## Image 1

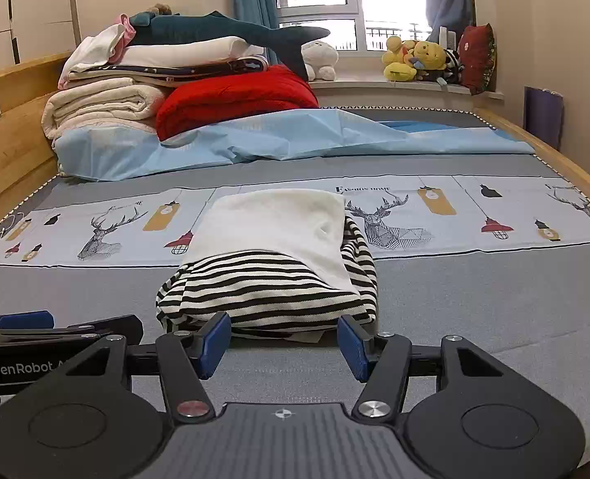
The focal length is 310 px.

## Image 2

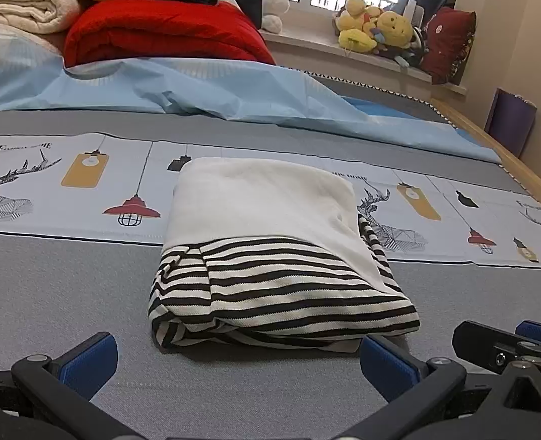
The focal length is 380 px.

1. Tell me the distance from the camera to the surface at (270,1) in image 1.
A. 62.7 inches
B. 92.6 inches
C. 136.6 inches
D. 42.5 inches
A. 62.7 inches
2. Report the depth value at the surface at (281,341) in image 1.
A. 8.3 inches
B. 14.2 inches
B. 14.2 inches
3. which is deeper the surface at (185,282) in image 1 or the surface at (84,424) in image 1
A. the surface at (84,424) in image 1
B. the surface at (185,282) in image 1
B. the surface at (185,282) in image 1
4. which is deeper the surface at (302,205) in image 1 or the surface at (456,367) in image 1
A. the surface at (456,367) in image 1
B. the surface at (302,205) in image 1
B. the surface at (302,205) in image 1
